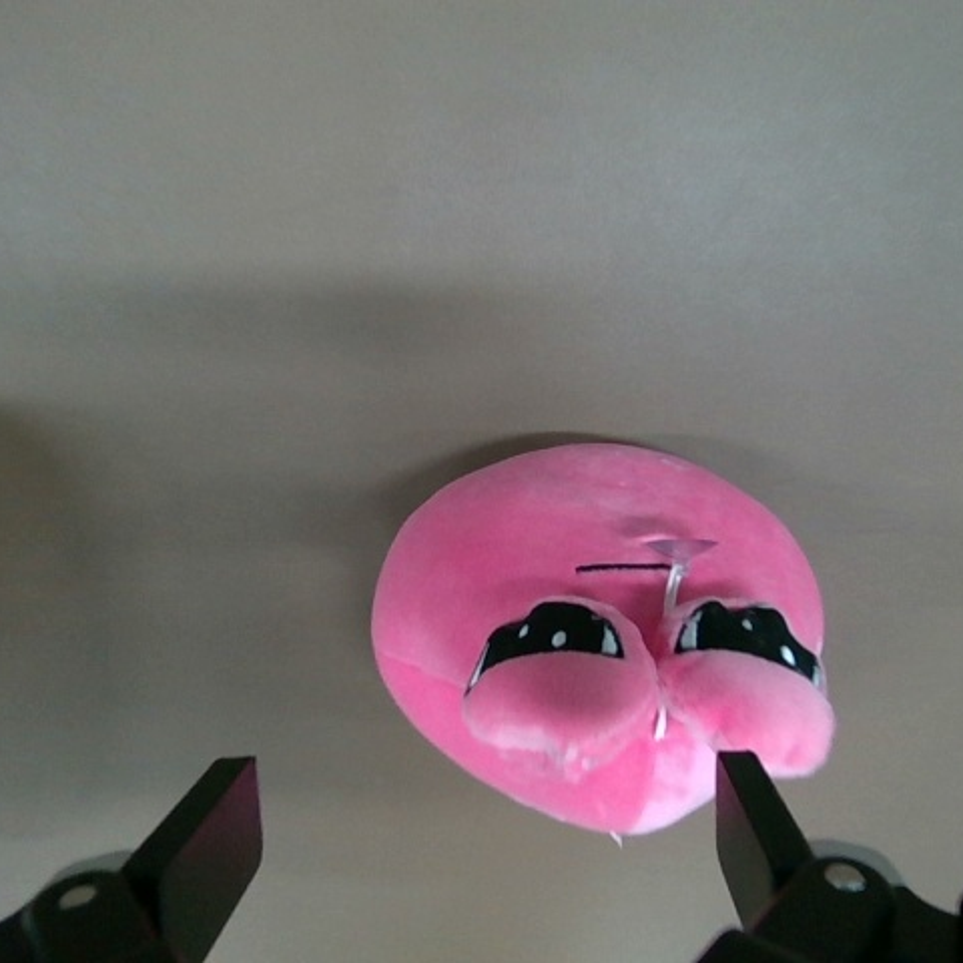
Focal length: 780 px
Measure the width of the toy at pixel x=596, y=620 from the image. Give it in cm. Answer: 17.0
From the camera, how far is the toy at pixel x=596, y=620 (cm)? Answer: 23.2
